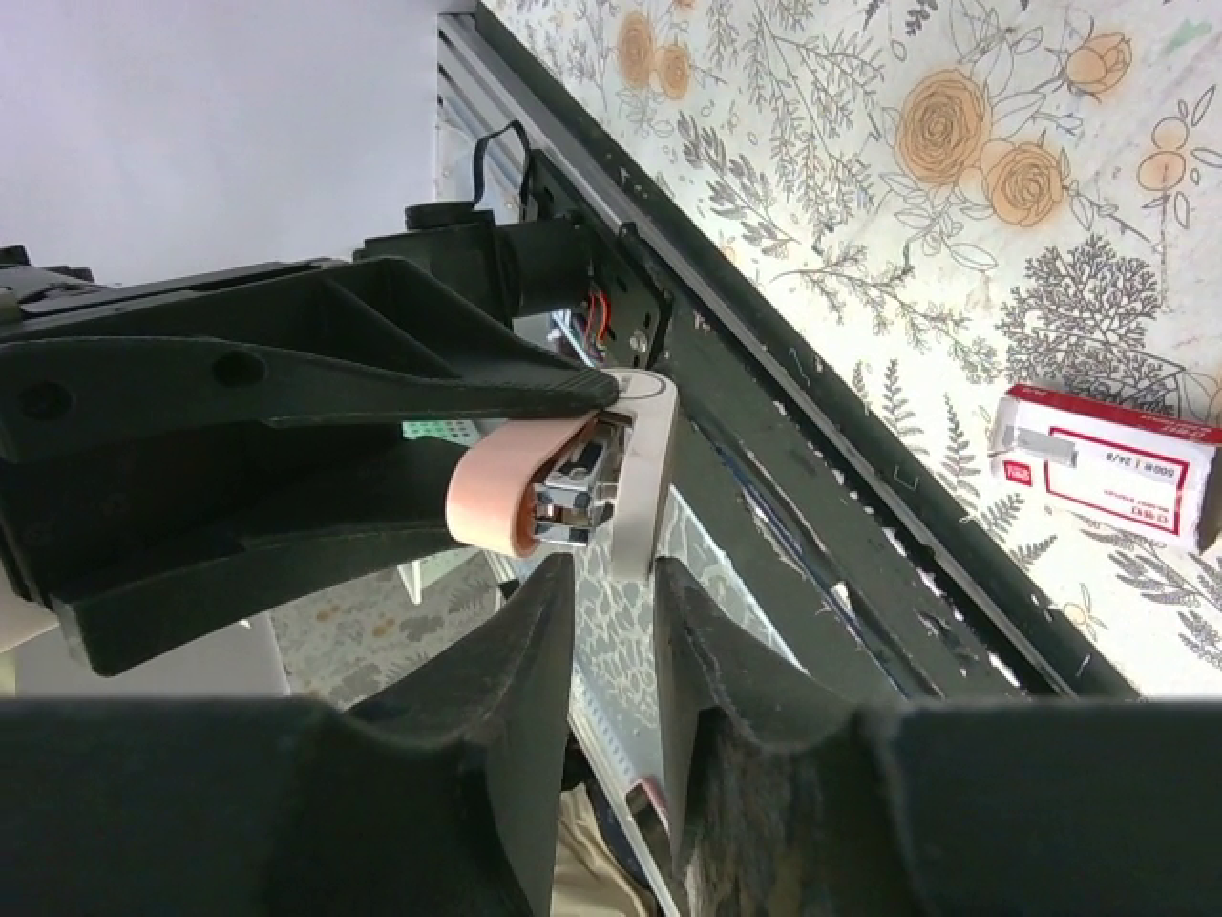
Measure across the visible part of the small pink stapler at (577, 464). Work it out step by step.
Real span ≈ 4.2 cm
Edges: (477, 443), (668, 483)
Span in pixels = √((668 - 477)² + (483 - 443)²) = 195 px
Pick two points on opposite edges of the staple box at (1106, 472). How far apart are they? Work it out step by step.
Real span ≈ 3.9 cm
Edges: (1095, 519), (1123, 407)
Span in pixels = √((1123 - 1095)² + (519 - 407)²) = 115 px
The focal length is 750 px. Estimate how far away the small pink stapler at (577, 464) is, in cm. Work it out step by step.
Distance from the camera = focal length × real span / span in pixels = 750 × 4.2 / 195 = 16.2 cm
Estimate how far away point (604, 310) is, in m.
0.516
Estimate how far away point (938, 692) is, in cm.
35.4
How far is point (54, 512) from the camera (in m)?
0.152
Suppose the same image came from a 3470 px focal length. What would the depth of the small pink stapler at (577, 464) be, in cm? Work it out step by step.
Distance from the camera = focal length × real span / span in pixels = 3470 × 4.2 / 195 = 74.7 cm
